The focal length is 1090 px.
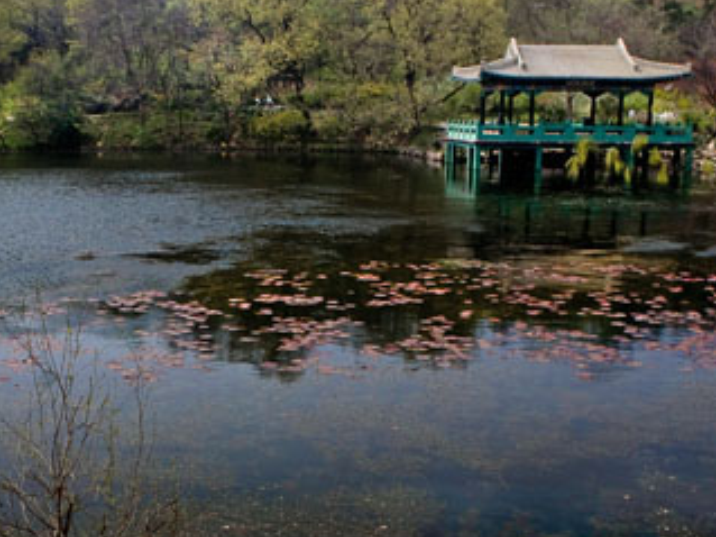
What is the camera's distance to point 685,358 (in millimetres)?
14461

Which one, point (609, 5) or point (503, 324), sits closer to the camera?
point (503, 324)

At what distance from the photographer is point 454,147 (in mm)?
40190

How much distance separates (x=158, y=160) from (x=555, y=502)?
3555cm

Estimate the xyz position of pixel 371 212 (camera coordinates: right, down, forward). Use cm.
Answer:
(30, -139, 2808)

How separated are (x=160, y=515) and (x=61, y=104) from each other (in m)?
42.7

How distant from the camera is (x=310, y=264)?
811 inches

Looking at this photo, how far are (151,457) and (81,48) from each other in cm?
4520

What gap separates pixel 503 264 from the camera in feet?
69.6

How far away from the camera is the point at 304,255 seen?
70.7 ft

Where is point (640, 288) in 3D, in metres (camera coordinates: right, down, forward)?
(4.66, 0.37, 19.06)

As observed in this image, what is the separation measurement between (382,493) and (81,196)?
23.4 meters

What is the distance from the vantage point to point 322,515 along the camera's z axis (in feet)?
29.1

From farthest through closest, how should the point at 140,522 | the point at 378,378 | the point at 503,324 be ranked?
1. the point at 503,324
2. the point at 378,378
3. the point at 140,522

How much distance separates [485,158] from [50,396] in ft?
98.4

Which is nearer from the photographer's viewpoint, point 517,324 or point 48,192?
point 517,324

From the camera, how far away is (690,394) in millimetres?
12850

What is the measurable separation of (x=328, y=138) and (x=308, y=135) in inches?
34.3

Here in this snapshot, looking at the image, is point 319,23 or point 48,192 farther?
point 319,23

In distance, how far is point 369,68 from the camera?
48.7 metres

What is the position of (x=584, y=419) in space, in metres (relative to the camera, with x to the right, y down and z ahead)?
(2.36, 1.59, 11.82)

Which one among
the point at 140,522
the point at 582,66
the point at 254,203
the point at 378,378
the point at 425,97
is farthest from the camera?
the point at 425,97

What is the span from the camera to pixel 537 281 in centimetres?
1947
